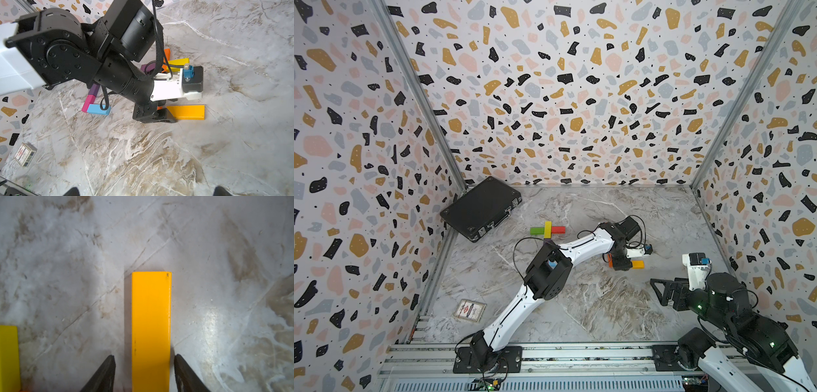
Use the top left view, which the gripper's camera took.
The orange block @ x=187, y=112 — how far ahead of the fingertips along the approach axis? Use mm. ~226 mm
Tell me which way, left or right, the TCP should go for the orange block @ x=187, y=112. right
